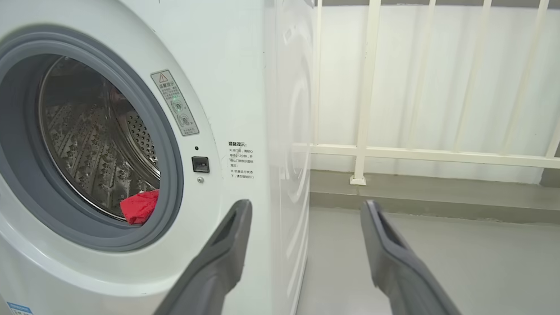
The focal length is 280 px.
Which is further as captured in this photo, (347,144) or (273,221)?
(347,144)

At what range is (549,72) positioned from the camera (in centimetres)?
94.2

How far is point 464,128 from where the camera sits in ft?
3.46

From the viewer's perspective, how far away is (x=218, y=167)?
36.0cm

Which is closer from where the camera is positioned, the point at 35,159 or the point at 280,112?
the point at 280,112

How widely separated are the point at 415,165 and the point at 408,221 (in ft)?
1.01

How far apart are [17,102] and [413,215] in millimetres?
1169

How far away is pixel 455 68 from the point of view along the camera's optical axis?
3.314 ft

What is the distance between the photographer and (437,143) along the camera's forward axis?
1.12 metres

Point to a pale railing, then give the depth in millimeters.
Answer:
(444,156), 1069 millimeters

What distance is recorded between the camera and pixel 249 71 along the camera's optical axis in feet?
0.96

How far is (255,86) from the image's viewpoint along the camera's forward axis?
0.30 metres

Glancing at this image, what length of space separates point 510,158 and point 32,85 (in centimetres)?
146.4

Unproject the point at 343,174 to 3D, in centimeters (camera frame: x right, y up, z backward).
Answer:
(29.0, -7.9, -125.3)

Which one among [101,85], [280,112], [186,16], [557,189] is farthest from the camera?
[557,189]

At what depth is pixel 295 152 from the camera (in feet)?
1.64

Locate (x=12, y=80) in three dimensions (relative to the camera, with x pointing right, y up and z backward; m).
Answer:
(-0.388, 0.112, -0.403)

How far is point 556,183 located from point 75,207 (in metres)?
1.70
